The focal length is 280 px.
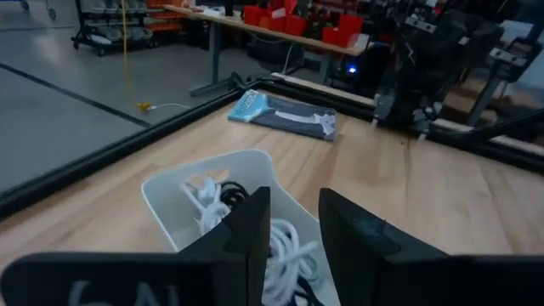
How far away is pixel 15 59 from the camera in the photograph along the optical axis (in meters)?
2.892

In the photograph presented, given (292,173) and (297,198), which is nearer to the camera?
(297,198)

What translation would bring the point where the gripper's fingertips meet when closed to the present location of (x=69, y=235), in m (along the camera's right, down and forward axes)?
(-0.227, 0.065, 0.178)

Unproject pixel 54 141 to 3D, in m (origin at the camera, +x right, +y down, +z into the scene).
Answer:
(-1.470, -0.095, 1.824)

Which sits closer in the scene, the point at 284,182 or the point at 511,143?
the point at 284,182

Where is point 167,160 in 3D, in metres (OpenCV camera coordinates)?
(-0.166, 0.007, 0.428)

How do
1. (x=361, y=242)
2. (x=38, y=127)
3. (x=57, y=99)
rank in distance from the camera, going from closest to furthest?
1. (x=361, y=242)
2. (x=38, y=127)
3. (x=57, y=99)

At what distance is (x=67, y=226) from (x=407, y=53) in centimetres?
59.9

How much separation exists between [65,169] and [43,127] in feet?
6.988

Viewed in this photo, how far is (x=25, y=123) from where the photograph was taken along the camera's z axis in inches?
76.52

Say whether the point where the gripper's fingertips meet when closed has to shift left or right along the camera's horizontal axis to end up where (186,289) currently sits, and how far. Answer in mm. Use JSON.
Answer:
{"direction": "left", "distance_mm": 21}

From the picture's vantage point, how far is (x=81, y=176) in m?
0.353

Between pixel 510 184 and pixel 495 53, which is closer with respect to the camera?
pixel 495 53

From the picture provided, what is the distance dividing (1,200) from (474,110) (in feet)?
6.958

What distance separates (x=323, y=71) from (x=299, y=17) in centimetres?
54.0

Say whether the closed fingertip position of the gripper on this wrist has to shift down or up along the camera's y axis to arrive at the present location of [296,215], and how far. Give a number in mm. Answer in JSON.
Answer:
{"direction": "down", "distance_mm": 40}

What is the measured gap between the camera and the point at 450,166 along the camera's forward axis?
0.521 metres

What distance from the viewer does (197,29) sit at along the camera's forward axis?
161.38 inches

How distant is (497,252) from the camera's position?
354mm

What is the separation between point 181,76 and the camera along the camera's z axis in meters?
3.121

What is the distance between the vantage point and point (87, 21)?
3449mm

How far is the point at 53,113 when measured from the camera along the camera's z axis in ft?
6.928

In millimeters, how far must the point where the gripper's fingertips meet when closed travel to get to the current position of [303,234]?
167

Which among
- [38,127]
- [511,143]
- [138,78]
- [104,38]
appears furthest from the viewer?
[104,38]

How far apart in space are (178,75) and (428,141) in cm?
304.7

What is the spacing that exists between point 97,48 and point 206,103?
3.751m

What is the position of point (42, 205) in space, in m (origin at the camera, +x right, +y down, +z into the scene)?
(-0.270, 0.058, 0.317)
